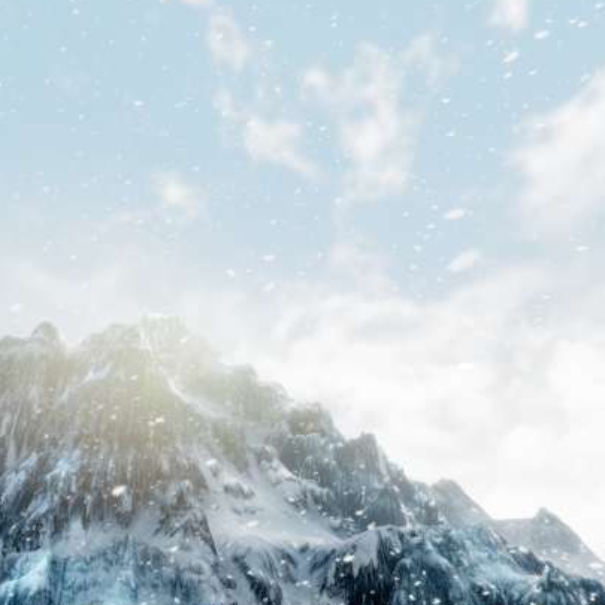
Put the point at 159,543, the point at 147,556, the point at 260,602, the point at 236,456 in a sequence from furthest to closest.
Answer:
the point at 236,456, the point at 159,543, the point at 260,602, the point at 147,556

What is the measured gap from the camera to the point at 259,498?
2647 cm

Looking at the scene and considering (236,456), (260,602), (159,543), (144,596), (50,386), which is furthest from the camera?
(50,386)

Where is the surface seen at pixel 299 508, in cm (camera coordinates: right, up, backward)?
(-24, -1264, -2743)

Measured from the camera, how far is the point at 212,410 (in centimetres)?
3818

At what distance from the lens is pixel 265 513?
24.6 m

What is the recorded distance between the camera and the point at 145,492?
70.9 ft

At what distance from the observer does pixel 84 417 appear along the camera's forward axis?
79.5ft

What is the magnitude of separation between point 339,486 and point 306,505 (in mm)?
5079

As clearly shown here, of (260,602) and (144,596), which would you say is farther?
(260,602)

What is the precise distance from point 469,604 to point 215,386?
106 feet

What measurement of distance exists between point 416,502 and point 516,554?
1866 cm

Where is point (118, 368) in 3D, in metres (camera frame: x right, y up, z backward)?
(-11.18, -4.20, -27.67)

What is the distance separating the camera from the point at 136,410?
25.7 m

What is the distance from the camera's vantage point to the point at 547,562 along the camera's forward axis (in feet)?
57.9

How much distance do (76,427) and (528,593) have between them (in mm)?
21163

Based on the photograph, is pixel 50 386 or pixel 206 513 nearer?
pixel 206 513

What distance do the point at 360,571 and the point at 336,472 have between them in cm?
1842

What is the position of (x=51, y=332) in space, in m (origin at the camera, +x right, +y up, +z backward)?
(-22.50, -2.99, -40.69)

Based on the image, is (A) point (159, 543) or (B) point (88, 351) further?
(B) point (88, 351)

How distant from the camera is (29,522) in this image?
18.6 metres

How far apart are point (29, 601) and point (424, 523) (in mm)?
29354

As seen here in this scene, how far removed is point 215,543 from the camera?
18074 mm
